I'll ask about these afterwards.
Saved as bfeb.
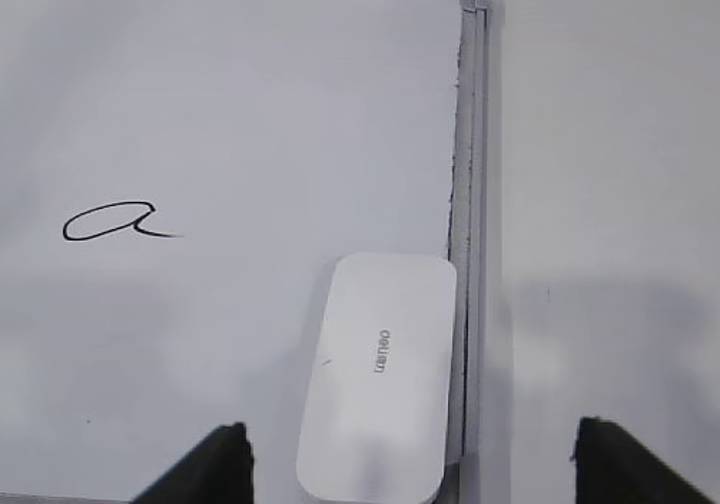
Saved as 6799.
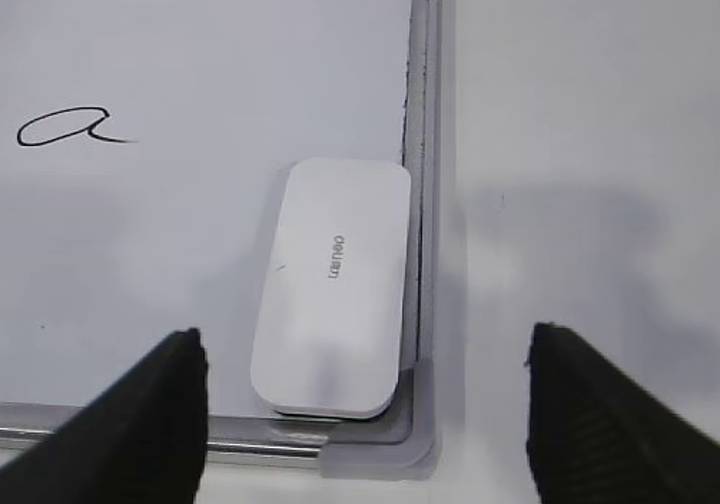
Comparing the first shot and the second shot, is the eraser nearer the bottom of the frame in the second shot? no
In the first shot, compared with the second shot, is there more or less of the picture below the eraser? less
